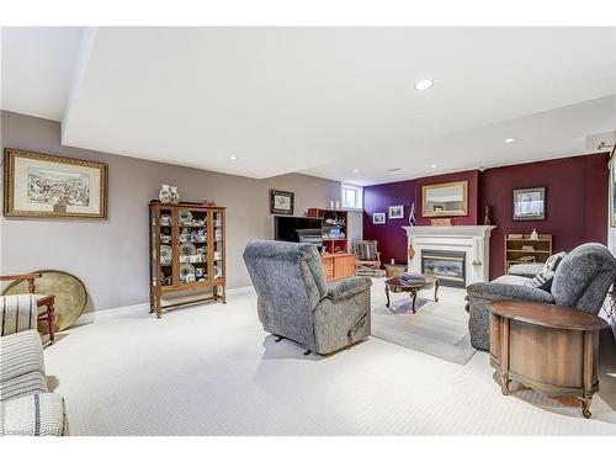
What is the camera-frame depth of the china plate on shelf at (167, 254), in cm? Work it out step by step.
Opposite edges: (166, 244), (166, 264)
Real size parallel to the image plane: about 27.1 cm
Size in the image = 264 - 244 = 20 px
Focal length: about 270 px
Distance = focal length * real size / size in the image = 270 * 27.1 / 20 = 365.9 cm
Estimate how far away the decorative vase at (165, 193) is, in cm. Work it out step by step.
Opposite edges: (164, 184), (164, 203)
Real size parallel to the image plane: about 26.2 cm
Size in the image = 203 - 184 = 19 px
Distance = focal length * real size / size in the image = 270 * 26.2 / 19 = 372.3 cm
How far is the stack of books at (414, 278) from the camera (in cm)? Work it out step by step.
Opposite edges: (399, 277), (425, 278)
Real size parallel to the image plane: about 36.0 cm
Size in the image = sqrt((425 - 399)^2 + (278 - 277)^2) = 26 px
Distance = focal length * real size / size in the image = 270 * 36.0 / 26 = 373.8 cm
